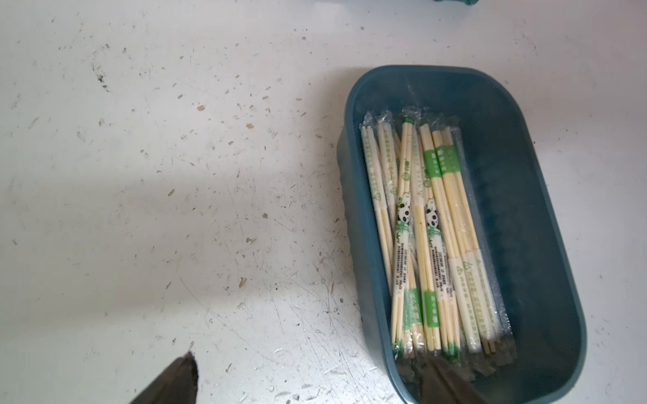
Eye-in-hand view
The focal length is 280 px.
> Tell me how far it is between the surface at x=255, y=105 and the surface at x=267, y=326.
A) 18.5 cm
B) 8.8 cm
A)
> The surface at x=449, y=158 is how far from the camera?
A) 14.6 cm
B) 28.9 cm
B)
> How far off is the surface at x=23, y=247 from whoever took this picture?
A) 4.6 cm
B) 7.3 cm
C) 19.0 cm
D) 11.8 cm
C)
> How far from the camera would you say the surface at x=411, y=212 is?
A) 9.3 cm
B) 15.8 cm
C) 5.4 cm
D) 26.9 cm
D)
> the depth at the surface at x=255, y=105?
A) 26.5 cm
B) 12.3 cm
A)
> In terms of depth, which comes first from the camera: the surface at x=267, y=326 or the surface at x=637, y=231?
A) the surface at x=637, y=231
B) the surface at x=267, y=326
B)
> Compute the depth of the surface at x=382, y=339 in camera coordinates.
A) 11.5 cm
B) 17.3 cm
B)
